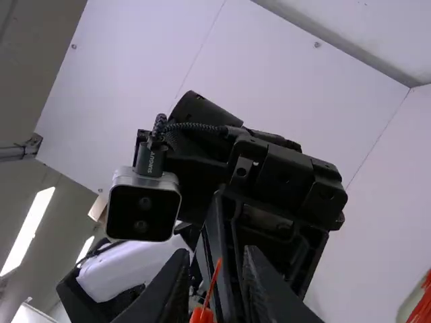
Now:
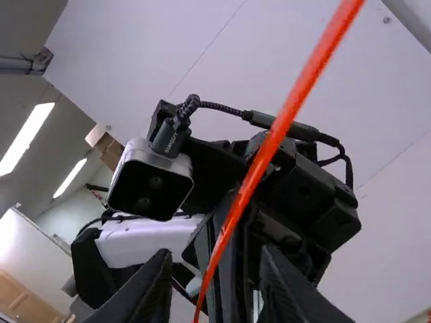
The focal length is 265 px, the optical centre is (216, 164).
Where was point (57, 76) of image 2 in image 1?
[49, 155]
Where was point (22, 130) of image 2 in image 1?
[27, 220]
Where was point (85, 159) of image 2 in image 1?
[93, 237]
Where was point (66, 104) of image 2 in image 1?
[66, 185]
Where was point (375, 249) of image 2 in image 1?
[368, 243]
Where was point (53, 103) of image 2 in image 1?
[53, 188]
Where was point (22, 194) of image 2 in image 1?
[33, 286]
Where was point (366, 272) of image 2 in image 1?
[364, 267]
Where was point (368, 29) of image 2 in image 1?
[304, 55]
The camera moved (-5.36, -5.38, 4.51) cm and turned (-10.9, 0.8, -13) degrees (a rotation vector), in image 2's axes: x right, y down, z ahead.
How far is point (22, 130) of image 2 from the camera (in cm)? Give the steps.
Match in image 1: (27, 220)
Lens distortion: small
With the camera's turn undone = (27, 220) rotated by (10.9, -0.8, 13) degrees = (21, 125)
Shift in y = 125 - 130 = -5 px, too small to triangulate
Depth ≈ 280.3 cm
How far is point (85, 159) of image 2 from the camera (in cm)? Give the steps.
Match in image 1: (93, 237)
Lens distortion: small
With the camera's turn undone = (93, 237) rotated by (10.9, -0.8, 13) degrees = (84, 157)
Shift in y = 157 - 159 = -2 px, too small to triangulate
Depth ≈ 395.2 cm
